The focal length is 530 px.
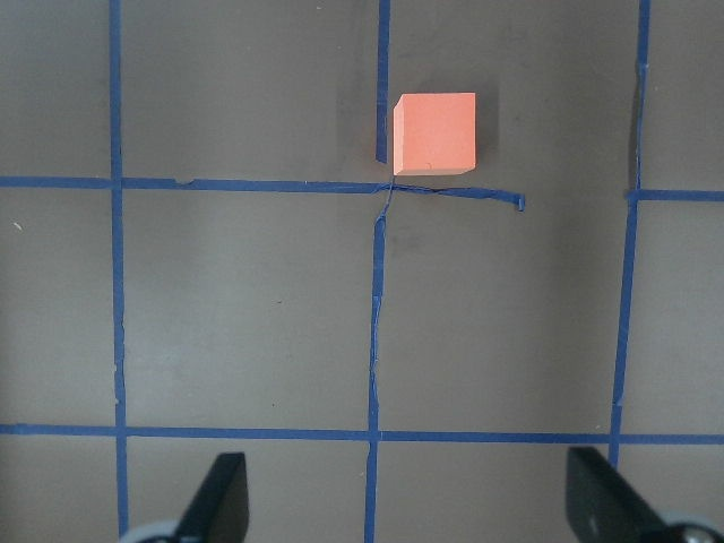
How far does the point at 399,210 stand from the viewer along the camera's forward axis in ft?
1.611

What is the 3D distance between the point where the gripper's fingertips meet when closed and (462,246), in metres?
0.353

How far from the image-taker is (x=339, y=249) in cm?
49.4

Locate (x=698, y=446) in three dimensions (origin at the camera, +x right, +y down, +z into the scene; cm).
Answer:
(32.7, 17.1, 51.3)

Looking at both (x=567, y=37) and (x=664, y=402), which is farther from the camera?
(x=664, y=402)

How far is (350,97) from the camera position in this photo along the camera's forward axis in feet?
1.579

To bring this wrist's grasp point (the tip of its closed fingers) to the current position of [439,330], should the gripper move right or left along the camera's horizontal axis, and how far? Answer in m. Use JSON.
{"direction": "right", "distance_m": 0.060}

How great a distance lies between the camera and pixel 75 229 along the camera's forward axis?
1.608ft

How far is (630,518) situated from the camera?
0.110 metres

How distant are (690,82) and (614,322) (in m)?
0.233

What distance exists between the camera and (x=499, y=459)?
512mm

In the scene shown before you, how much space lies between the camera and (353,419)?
509mm

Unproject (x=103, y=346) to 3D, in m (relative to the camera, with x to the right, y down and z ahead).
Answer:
(-0.249, 0.072, 0.501)

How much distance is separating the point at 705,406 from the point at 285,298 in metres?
0.420

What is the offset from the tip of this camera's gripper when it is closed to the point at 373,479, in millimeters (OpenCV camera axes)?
(-3, 144, 352)

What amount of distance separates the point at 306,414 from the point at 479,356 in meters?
0.176

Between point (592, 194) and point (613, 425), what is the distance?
22.5 centimetres

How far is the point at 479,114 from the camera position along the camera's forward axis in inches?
19.04

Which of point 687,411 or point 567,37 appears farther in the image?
point 687,411

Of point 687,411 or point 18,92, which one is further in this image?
point 687,411

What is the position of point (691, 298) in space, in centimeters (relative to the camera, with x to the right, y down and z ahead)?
(31.2, 2.5, 50.1)

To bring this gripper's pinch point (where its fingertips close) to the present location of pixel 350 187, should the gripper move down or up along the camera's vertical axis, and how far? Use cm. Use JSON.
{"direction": "up", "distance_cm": 13.6}

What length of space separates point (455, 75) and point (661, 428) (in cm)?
39.2

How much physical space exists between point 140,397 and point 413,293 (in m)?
0.280

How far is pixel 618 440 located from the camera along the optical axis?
512 mm
